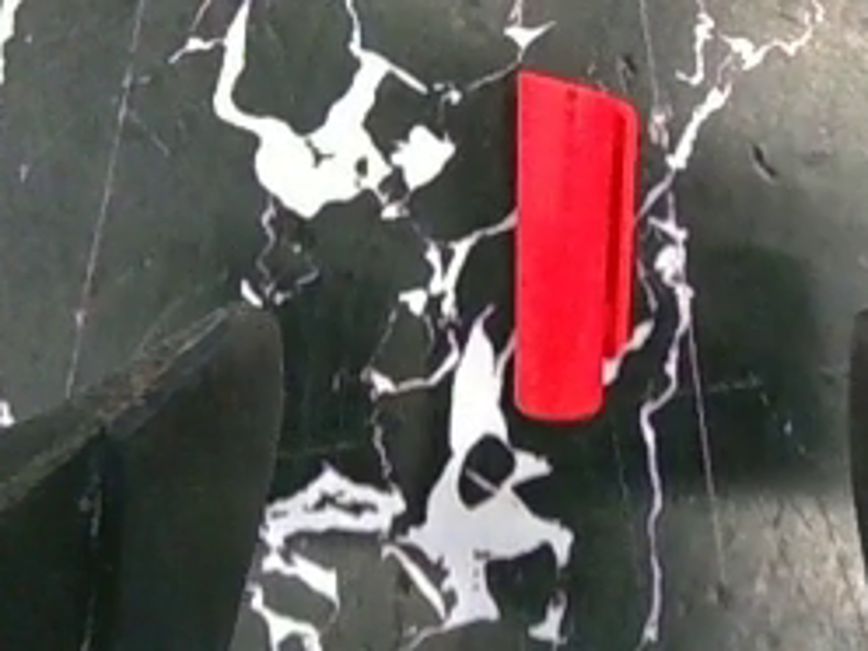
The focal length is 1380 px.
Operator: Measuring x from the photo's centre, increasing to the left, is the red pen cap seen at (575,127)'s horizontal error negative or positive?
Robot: negative
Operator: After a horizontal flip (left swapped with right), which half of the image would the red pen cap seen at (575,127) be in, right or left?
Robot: left
